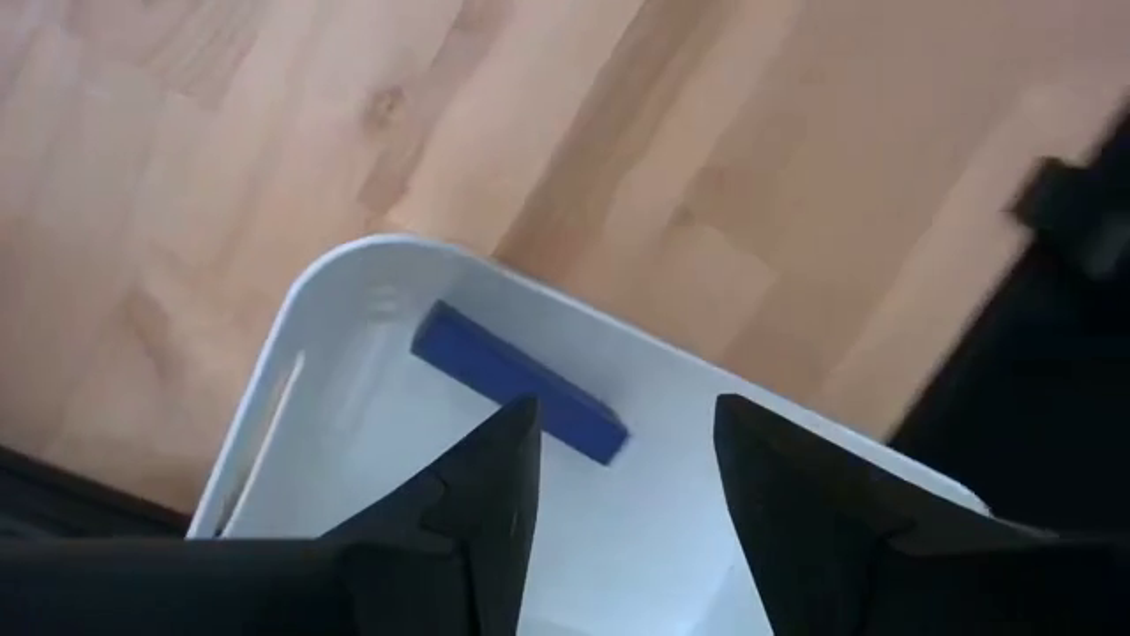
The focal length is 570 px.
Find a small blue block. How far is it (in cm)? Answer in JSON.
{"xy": [456, 345], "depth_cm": 18.6}
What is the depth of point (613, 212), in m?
0.199
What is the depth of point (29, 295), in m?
0.174
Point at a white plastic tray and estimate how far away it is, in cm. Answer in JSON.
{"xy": [350, 414], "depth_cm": 20.0}
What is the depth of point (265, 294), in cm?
18.6
